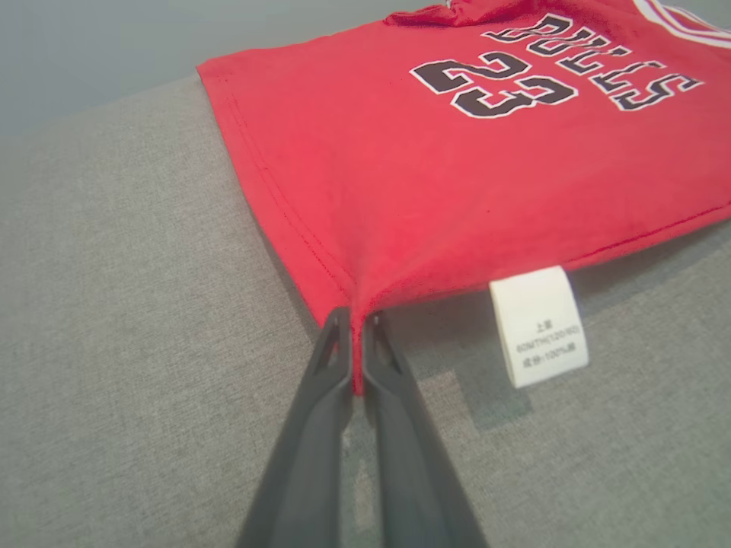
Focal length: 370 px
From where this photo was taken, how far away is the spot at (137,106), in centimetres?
approx. 28.1 cm
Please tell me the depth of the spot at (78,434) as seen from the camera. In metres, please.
approx. 0.149 m
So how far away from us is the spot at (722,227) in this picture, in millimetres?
approx. 192 mm
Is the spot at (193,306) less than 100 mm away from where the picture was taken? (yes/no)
no
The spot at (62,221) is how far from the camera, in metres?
approx. 0.212 m
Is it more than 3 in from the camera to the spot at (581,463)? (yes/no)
yes
